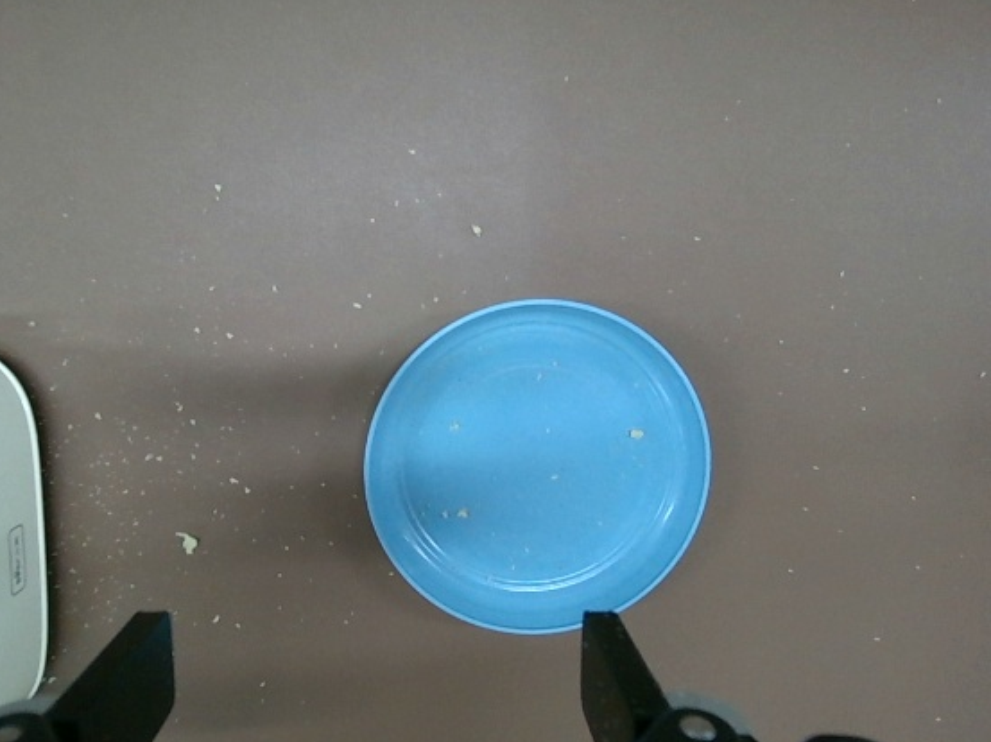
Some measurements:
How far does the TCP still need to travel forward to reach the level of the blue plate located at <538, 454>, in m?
0.251m
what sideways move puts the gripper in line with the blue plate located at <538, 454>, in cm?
7.9cm right
